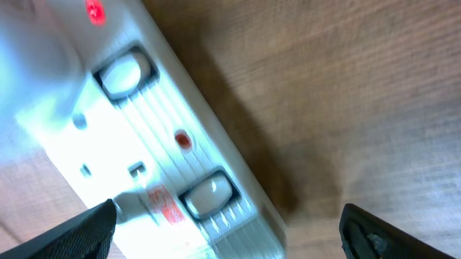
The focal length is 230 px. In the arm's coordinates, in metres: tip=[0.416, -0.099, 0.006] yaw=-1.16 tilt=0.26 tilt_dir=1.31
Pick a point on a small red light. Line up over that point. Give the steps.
Small red light: at (98, 11)
Spot straight below the gripper: (227, 214)
Error right in the image ≈ -0.043 m
Error up in the image ≈ 0.076 m
Image right, in the arm's axes = (cos(yaw), sin(yaw)) = (cos(-1.16), sin(-1.16)) = (0.399, -0.917)
Image up, in the arm's axes = (-sin(yaw), cos(yaw)) = (0.917, 0.399)
Move = error right · image right + error up · image up = -0.043 · (0.399, -0.917) + 0.076 · (0.917, 0.399) = (0.053, 0.070) m
Target = tip + move = (0.416, -0.099) + (0.053, 0.070) = (0.469, -0.029) m
Distance to move = √(0.053² + 0.070²) = 0.088 m
Lined up already (within 0.02 m)? 0.088 ≥ 0.02, so no
